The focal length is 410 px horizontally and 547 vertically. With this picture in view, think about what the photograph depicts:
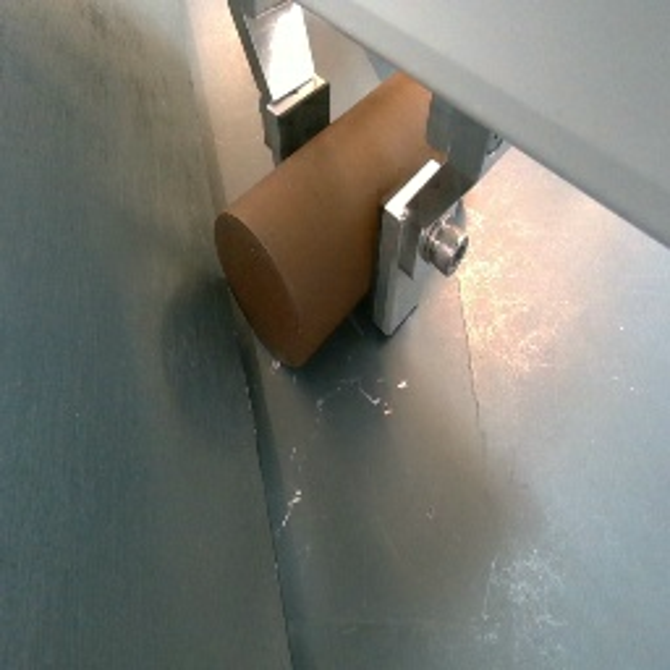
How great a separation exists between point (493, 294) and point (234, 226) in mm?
93

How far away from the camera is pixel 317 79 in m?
0.146

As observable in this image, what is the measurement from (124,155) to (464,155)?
101mm

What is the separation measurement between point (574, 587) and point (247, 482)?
8.8cm

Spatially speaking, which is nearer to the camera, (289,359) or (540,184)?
(289,359)

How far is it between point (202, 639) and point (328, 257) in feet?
0.258

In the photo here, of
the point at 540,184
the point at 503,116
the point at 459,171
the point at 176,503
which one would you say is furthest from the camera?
the point at 540,184

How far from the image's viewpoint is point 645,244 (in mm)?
161

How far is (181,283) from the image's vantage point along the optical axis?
0.119m

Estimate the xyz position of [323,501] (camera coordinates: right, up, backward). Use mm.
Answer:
(-1, -35, -115)

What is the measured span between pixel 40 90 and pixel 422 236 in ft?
0.362

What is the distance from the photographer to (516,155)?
0.183 m

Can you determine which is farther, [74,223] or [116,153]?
[116,153]

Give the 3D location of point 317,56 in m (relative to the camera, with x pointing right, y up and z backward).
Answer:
(-0.005, 0.111, -0.215)

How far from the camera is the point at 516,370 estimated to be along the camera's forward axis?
0.442ft

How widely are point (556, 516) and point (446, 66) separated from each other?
9.6 centimetres

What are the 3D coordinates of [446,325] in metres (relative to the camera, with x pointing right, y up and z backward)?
(0.041, 0.002, -0.142)

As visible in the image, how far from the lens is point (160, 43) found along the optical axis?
178 millimetres

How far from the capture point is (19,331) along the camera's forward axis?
0.258ft

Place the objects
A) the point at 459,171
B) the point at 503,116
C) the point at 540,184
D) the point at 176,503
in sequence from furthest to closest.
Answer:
the point at 540,184 > the point at 459,171 > the point at 176,503 > the point at 503,116

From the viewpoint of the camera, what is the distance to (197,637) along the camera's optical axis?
0.255 feet

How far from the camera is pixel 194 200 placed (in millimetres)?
142
